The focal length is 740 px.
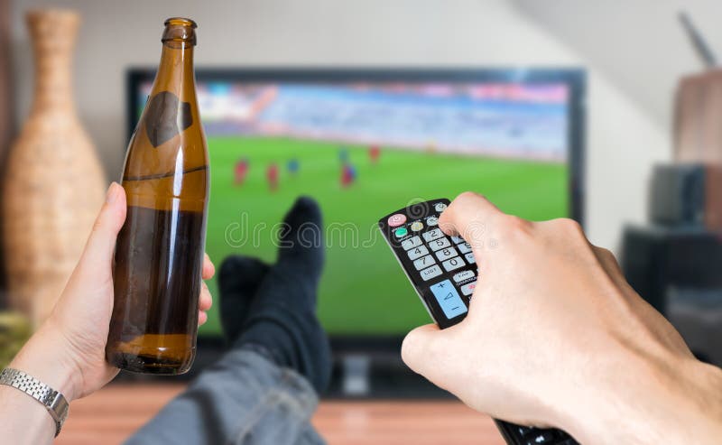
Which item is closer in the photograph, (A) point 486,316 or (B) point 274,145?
(A) point 486,316

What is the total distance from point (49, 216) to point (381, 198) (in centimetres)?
70

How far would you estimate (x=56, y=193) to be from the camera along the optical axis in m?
1.55

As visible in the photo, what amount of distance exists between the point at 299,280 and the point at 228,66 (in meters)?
0.65

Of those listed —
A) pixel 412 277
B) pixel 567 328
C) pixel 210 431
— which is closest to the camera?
pixel 567 328

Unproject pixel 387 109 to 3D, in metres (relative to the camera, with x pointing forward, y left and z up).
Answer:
(1.55, -0.06, 0.24)

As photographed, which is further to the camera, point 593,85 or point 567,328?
point 593,85

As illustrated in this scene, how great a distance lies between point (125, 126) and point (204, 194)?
1.20 meters

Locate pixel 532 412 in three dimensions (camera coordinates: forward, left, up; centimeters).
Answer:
(35, -8, -9)

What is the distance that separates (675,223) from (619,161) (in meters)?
0.20

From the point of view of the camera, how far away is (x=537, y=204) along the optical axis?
1.53 metres

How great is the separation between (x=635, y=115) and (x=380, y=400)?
889mm

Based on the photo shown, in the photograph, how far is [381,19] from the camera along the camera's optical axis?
5.58 feet

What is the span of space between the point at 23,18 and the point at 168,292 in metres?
1.51

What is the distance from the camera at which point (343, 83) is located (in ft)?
5.13

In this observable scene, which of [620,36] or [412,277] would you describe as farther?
[620,36]

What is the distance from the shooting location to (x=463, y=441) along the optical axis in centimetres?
132

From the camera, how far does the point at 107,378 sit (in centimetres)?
55

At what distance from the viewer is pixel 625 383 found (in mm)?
329

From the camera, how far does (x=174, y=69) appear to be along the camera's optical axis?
0.47 m

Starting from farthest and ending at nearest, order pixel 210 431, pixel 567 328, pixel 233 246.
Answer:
1. pixel 233 246
2. pixel 210 431
3. pixel 567 328

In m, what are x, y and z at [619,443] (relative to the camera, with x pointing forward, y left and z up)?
(0.33, -0.11, -0.10)

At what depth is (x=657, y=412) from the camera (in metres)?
0.32
